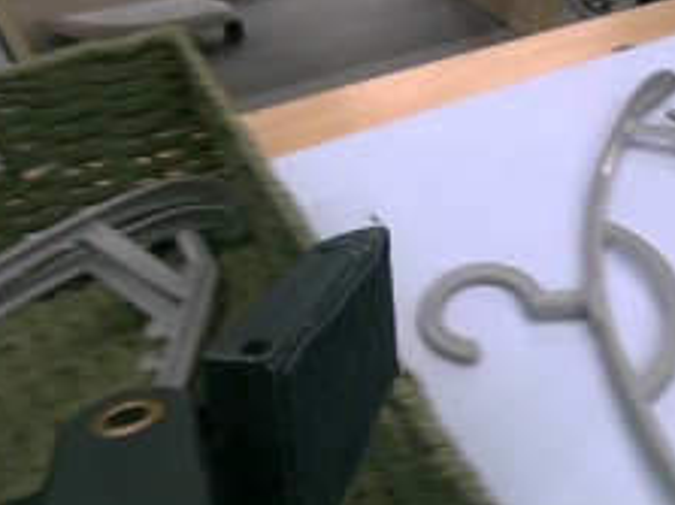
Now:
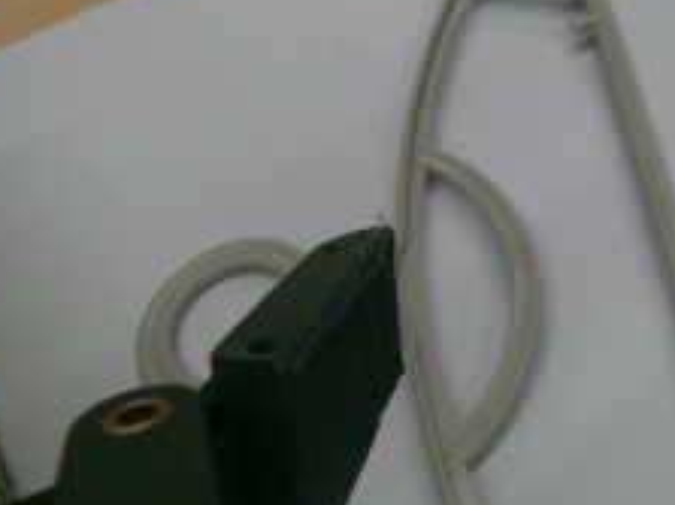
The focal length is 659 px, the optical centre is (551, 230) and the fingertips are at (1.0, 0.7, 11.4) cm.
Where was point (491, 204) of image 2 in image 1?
[649, 256]
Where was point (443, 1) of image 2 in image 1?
[606, 140]
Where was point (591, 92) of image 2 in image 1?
out of view
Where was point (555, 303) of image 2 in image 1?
out of view
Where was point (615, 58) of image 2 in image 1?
out of view
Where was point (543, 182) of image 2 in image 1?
out of view
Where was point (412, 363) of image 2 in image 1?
[602, 343]
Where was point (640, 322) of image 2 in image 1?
out of view
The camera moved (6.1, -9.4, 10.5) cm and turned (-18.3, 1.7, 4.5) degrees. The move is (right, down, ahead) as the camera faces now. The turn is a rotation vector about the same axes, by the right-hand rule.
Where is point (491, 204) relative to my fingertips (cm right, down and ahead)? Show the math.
Same point in image 1: (649, 256)
Lens distortion: small
With the camera's turn undone = (649, 256) rotated by (18.3, -1.7, -4.5) degrees = (626, 34)
Shift in y = 34 − 204 = -170 px
Pixels from centre = 34 − 230 = -196 px
Depth = (focal length × move down − pixels from centre × move ahead) / shift = (659 × (-9.4) − (-196) × 10.5) / (-170) = (-6194.6 − (-2058)) / (-170) = -4136.6 / (-170) = 24.3 cm
Right of the camera = (x − centre x) × depth / focal length = (491 − 551) × 24.3 / 659 = -2.2 cm
Down from the camera = (y − centre y) × depth / focal length = (204 − 230) × 24.3 / 659 = -1.0 cm
Offset = (right, down, depth) − fingertips = (-2.2, -1.0, 24.3) − (1.0, 0.7, 11.4) = (-3.2, -1.7, 12.9) cm
If I closed now, would that point be between the fingertips? no
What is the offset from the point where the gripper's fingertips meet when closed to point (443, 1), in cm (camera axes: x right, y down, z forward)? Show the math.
Same point in image 1: (606, 140)
Lens distortion: small
With the camera's turn undone = (606, 140) rotated by (18.3, -1.7, -4.5) degrees = (574, -96)
Shift in x = 574 − 443 = 131 px
Pixels from centre = 574 − 551 = 23 px
Depth = (focal length × move right − pixels from centre × move ahead) / shift = (659 × 6.1 − 23 × 10.5) / 131 = (4019.9 − 241.5) / 131 = 3778.4 / 131 = 28.8 cm
Right of the camera = (x − centre x) × depth / focal length = (443 − 551) × 28.8 / 659 = -4.7 cm
Down from the camera = (y − centre y) × depth / focal length = (1 − 230) × 28.8 / 659 = -10.0 cm
Offset = (right, down, depth) − fingertips = (-4.7, -10.0, 28.8) − (1.0, 0.7, 11.4) = (-5.7, -10.7, 17.4) cm
If I closed now, would that point be between the fingertips? no
